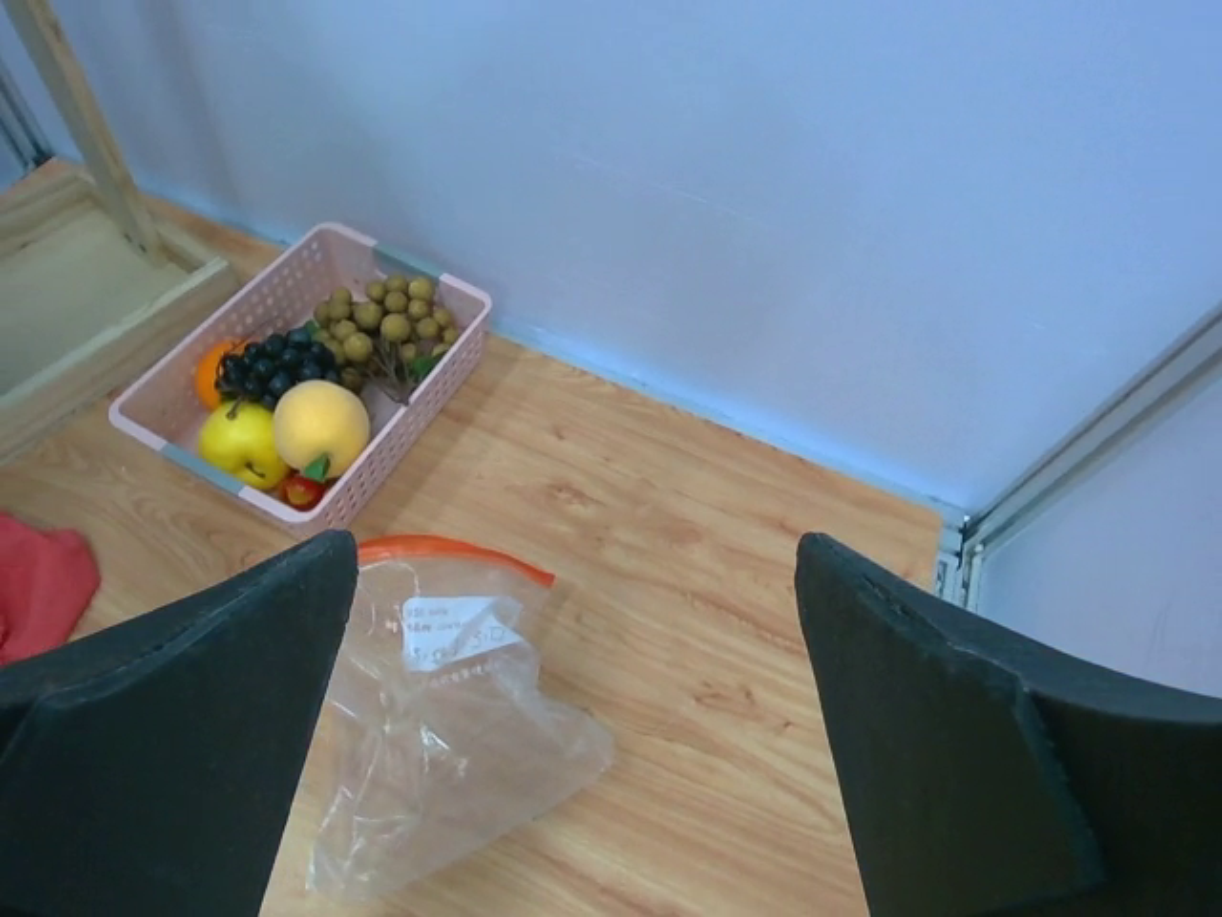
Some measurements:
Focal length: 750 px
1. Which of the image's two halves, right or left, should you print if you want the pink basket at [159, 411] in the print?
left
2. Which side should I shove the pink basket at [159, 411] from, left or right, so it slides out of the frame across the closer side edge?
right
